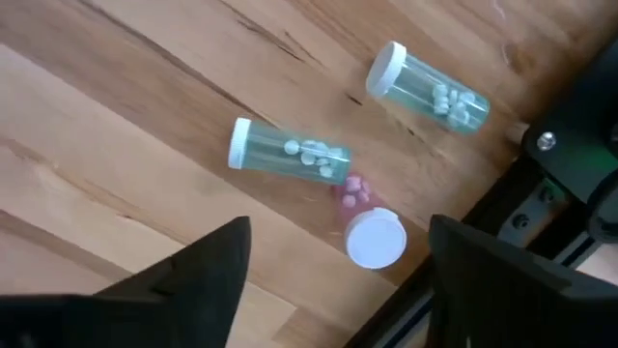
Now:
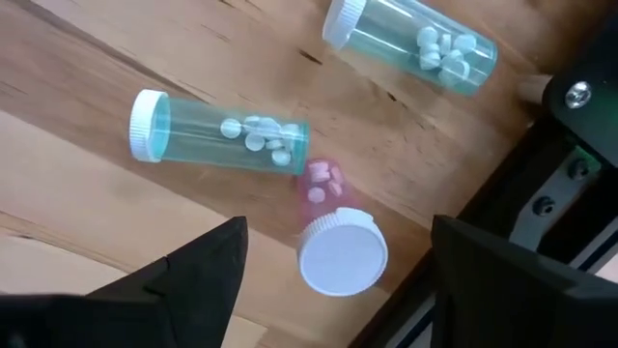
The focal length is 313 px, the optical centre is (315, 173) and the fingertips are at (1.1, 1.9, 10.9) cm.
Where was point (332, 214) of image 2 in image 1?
[371, 211]
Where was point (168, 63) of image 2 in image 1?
[252, 97]
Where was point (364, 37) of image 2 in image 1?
[398, 90]
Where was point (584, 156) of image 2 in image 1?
[550, 185]
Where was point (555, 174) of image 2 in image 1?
[530, 197]
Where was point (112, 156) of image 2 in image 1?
[202, 161]
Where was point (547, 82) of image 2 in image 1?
[525, 130]
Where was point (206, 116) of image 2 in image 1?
[276, 138]
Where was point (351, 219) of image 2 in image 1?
[383, 215]
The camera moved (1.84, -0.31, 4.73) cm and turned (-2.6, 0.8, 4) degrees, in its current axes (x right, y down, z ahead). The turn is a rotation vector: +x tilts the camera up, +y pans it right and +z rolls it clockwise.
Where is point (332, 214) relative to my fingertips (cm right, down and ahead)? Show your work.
In image 1: (371, 211)
Lens distortion: small
Without the rotation = (371, 211) rotated by (2.6, -0.8, -4) degrees = (368, 193)
Parallax in x = 368 − 332 = 36 px
Pixels from centre = 368 − 315 = 53 px
Depth = (focal length × move right − pixels from centre × move ahead) ÷ parallax = (313 × 1.84 − 53 × 4.73) ÷ 36 = (575.92 − 250.69) ÷ 36 = 325.23 ÷ 36 = 9.0 cm
Right of the camera = (x − centre x) × depth ÷ focal length = (332 − 315) × 9.0 ÷ 313 = 0.5 cm
Down from the camera = (y − centre y) × depth ÷ focal length = (214 − 173) × 9.0 ÷ 313 = 1.2 cm
From the fingertips = (right, down, depth) − fingertips = (0.5, 1.2, 9.0) − (1.1, 1.9, 10.9) = (-0.6, -0.7, -1.9) cm
Between the fingers? maybe
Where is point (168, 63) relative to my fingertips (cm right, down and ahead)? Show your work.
In image 1: (252, 97)
Lens distortion: small
Without the rotation = (252, 97) rotated by (2.6, -0.8, -4) degrees = (241, 86)
Parallax in x = 241 − 168 = 73 px
Pixels from centre = 241 − 315 = -74 px
Depth = (focal length × move right − pixels from centre × move ahead) ÷ parallax = (313 × 1.84 − (-74) × 4.73) ÷ 73 = (575.92 − (-350.02)) ÷ 73 = 925.94 ÷ 73 = 12.7 cm
Right of the camera = (x − centre x) × depth ÷ focal length = (168 − 315) × 12.7 ÷ 313 = -6.0 cm
Down from the camera = (y − centre y) × depth ÷ focal length = (63 − 173) × 12.7 ÷ 313 = -4.5 cm
From the fingertips = (right, down, depth) − fingertips = (-6.0, -4.5, 12.7) − (1.1, 1.9, 10.9) = (-7.1, -6.4, 1.8) cm
Between the fingers? no
